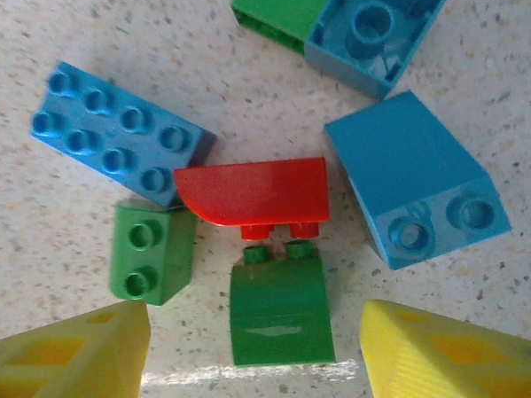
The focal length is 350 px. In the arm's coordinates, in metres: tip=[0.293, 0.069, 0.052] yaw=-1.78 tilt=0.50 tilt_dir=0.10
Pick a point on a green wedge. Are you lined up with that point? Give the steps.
Green wedge: at (281, 314)
Where the gripper would land: (262, 298)
Gap right in the picture ≈ 0.006 m
Gap up in the picture ≈ -0.005 m
Picture right, in the arm's axes = (cos(yaw), sin(yaw)) = (cos(-1.78), sin(-1.78)) = (-0.208, -0.978)
Picture up, in the arm's axes = (-sin(yaw), cos(yaw)) = (0.978, -0.208)
Move = gap right × picture right + gap up × picture up = 0.006 × (-0.208, -0.978) + (-0.005) × (0.978, -0.208) = (-0.006, -0.005) m
Target = tip + move = (0.293, 0.069) + (-0.006, -0.005) = (0.287, 0.064) m
Length of the move = √((-0.006)² + (-0.005)²) = 0.008 m
Lined up (within 0.02 m)? 0.008 < 0.02, so yes
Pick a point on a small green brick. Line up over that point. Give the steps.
Small green brick: at (150, 254)
Where the gripper would land: (262, 298)
Gap right in the picture ≈ -0.038 m
Gap up in the picture ≈ 0.013 m
Picture right, in the arm's axes = (cos(yaw), sin(yaw)) = (cos(-1.78), sin(-1.78)) = (-0.208, -0.978)
Picture up, in the arm's axes = (-sin(yaw), cos(yaw)) = (0.978, -0.208)
Move = gap right × picture right + gap up × picture up = -0.038 × (-0.208, -0.978) + 0.013 × (0.978, -0.208) = (0.021, 0.034) m
Target = tip + move = (0.293, 0.069) + (0.021, 0.034) = (0.314, 0.103) m
Length of the move = √(0.021² + 0.034²) = 0.040 m
Lined up already (within 0.02 m)? 0.040 ≥ 0.02, so no
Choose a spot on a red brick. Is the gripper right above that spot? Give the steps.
Red brick: at (256, 192)
Where the gripper would land: (262, 298)
Gap right in the picture ≈ -0.001 m
Gap up in the picture ≈ 0.034 m
Picture right, in the arm's axes = (cos(yaw), sin(yaw)) = (cos(-1.78), sin(-1.78)) = (-0.208, -0.978)
Picture up, in the arm's axes = (-sin(yaw), cos(yaw)) = (0.978, -0.208)
Move = gap right × picture right + gap up × picture up = -0.001 × (-0.208, -0.978) + 0.034 × (0.978, -0.208) = (0.033, -0.006) m
Target = tip + move = (0.293, 0.069) + (0.033, -0.006) = (0.326, 0.063) m
Length of the move = √(0.033² + (-0.006)²) = 0.034 m
Lined up (within 0.02 m)? 0.034 ≥ 0.02, so no
